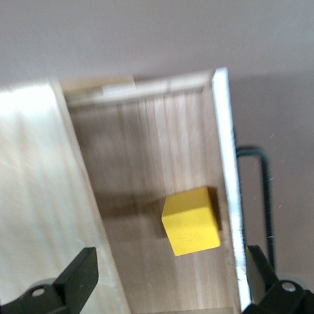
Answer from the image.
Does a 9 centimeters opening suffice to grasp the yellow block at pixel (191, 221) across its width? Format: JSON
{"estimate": true}

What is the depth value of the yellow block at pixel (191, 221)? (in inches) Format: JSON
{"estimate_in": 9.8}

